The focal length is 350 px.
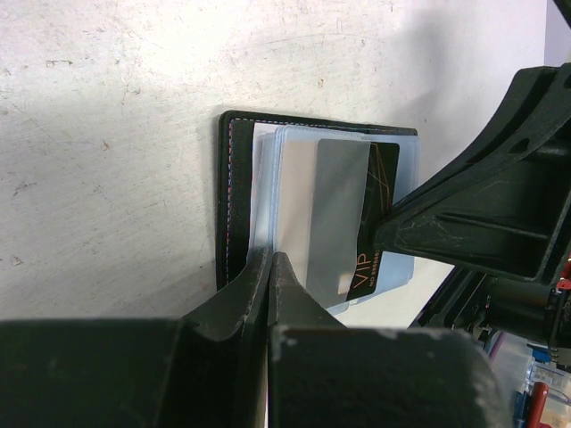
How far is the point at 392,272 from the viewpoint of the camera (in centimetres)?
21.4

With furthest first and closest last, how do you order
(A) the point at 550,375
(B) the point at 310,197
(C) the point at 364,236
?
(A) the point at 550,375 > (C) the point at 364,236 > (B) the point at 310,197

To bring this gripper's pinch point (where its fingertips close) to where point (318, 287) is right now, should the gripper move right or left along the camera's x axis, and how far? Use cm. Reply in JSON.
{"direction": "right", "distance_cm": 2.2}

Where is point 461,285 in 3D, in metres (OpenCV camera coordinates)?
(0.173, 0.066, 0.338)

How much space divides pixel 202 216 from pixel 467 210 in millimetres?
129

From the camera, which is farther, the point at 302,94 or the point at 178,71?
the point at 302,94

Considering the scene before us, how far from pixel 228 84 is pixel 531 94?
0.492 ft

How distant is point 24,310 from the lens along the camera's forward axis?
97mm

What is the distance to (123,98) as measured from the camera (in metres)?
0.108

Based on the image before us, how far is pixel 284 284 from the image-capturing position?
0.103 m

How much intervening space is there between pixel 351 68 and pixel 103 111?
13.0cm

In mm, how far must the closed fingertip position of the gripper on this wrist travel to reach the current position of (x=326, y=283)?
40

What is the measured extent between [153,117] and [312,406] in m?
0.109

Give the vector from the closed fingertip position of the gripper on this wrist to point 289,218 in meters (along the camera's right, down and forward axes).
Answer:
(0.008, -0.017, 0.001)

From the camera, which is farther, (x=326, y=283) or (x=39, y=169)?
(x=326, y=283)

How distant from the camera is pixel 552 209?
6.30 inches

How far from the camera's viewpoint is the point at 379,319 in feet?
0.783

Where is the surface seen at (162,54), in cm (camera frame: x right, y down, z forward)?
(-4.0, -5.4, 11.5)

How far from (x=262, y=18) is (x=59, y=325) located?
0.462 feet

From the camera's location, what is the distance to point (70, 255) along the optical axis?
0.338 feet

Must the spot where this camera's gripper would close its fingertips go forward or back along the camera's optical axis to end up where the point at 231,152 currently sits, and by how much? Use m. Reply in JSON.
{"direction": "back", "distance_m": 0.020}

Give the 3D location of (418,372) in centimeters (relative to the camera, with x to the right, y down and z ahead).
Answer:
(1.2, 1.4, 3.1)

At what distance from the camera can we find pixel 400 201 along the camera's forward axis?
0.629 ft

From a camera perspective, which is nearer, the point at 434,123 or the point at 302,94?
the point at 302,94

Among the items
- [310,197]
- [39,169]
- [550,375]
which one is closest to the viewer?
[39,169]

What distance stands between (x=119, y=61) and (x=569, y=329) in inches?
16.17

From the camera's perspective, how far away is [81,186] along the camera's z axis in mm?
103
